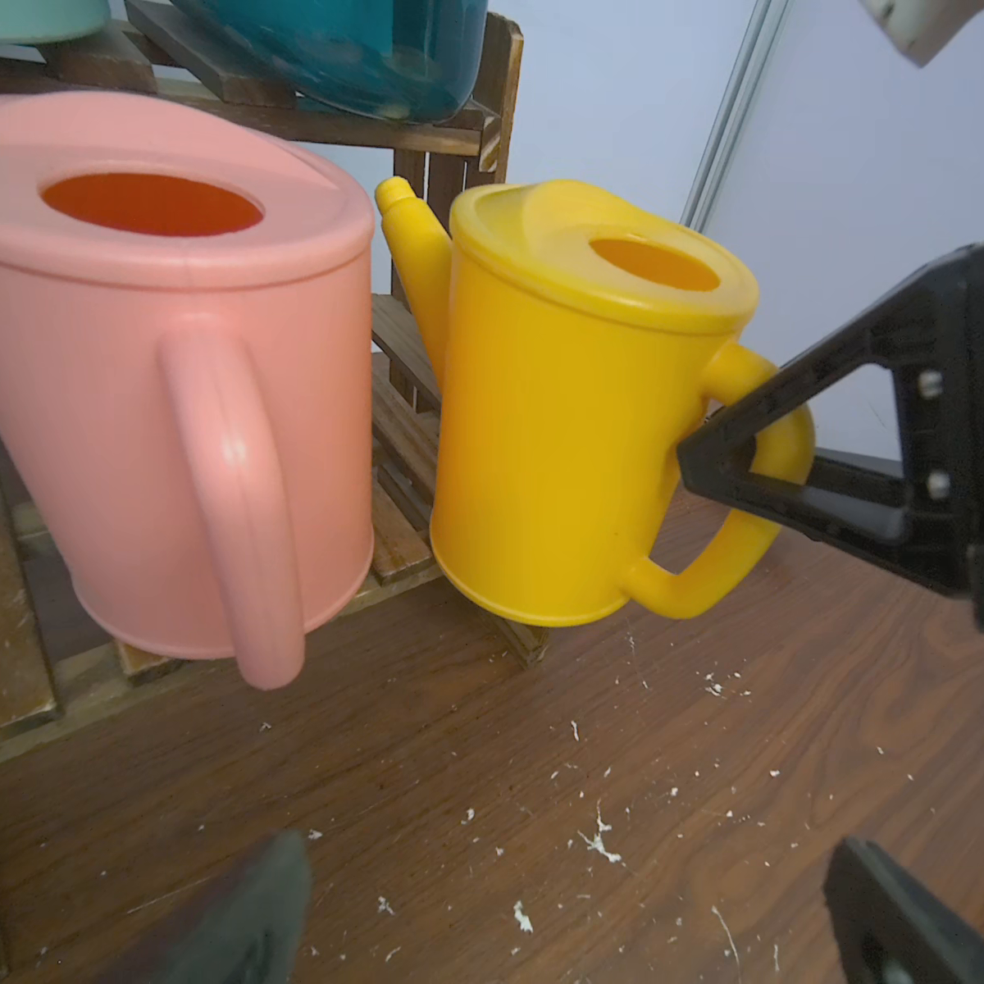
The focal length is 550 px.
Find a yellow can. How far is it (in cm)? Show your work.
Position in the image: (539, 409)
Edge pixels: (441, 414), (768, 361)
Apparent span = √((768 − 441)² + (414 − 361)²) = 331 px
Actual span ≈ 10.6 cm
Depth = focal length × actual span / apparent span = 550 × 10.6 / 331 = 17.6 cm
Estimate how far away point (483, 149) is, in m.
0.246
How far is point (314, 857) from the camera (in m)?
0.287
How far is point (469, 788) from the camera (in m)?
0.334
